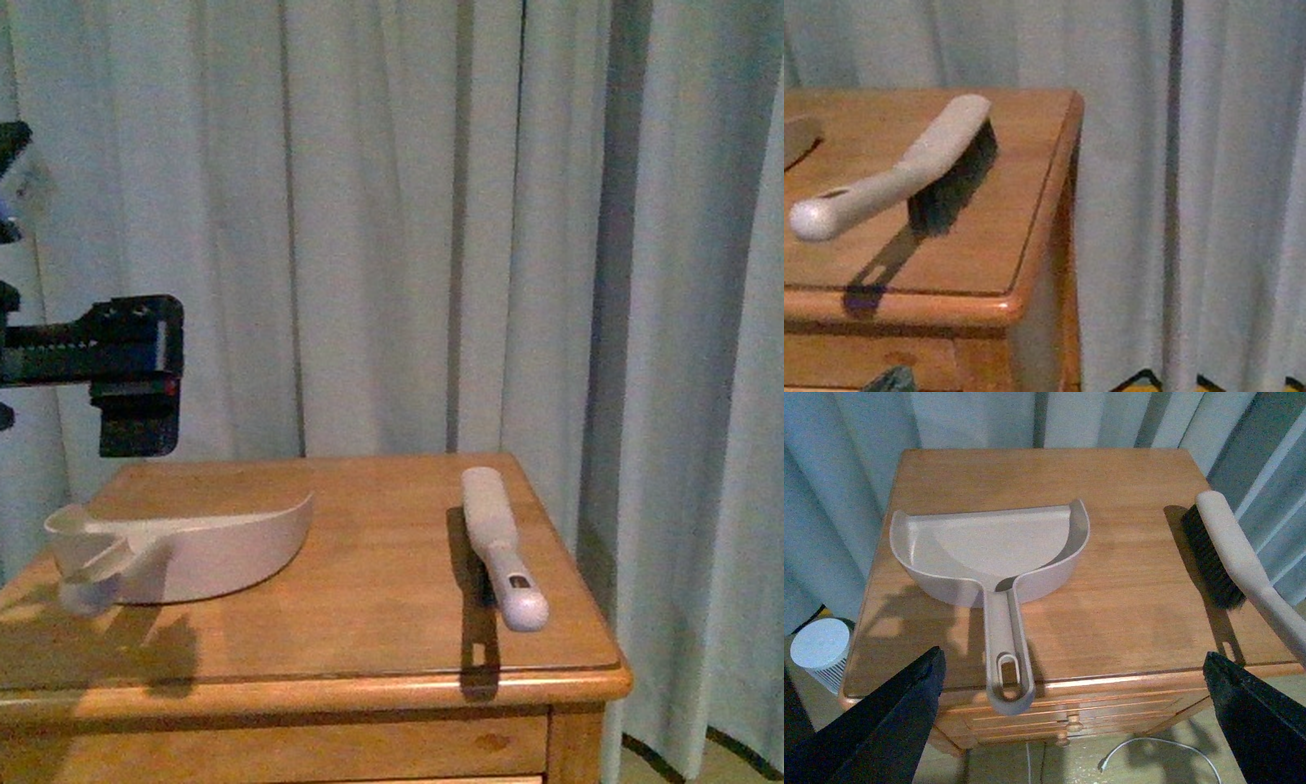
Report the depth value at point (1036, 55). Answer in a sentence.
The distance between the lens and point (1036, 55) is 79.6 cm.

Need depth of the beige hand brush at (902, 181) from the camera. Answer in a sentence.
The camera depth at the beige hand brush at (902, 181) is 46.7 cm.

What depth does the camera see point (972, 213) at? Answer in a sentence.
The z-distance from the camera to point (972, 213) is 55.3 cm.

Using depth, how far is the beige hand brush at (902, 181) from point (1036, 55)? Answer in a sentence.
A string stretched from the beige hand brush at (902, 181) to point (1036, 55) would measure 37.2 cm.

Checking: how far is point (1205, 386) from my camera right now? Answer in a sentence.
Relative to the camera, point (1205, 386) sits at a depth of 109.5 cm.

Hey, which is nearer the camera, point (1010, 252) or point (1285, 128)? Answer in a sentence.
Of point (1010, 252) and point (1285, 128), the one in front from the camera's view is point (1010, 252).

